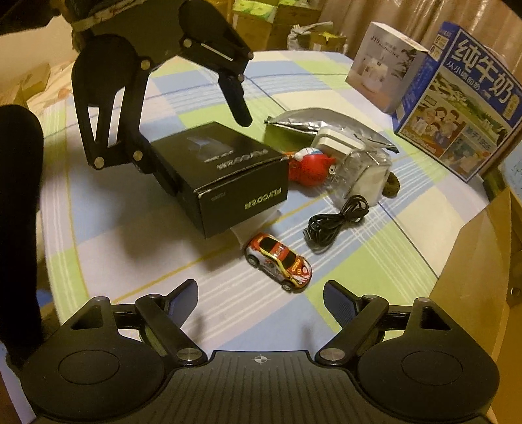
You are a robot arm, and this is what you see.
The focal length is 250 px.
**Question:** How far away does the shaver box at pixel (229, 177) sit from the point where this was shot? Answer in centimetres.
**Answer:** About 16.0 cm

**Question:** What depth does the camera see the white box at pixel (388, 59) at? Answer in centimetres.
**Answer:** About 37.8 cm

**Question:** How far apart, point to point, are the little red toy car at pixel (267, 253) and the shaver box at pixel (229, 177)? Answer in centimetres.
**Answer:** About 8.0 cm

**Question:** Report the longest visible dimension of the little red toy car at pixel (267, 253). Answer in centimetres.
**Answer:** About 6.4 cm

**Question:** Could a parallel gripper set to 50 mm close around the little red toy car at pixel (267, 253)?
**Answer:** Yes

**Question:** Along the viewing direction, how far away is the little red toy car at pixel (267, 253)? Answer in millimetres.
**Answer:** About 210 mm

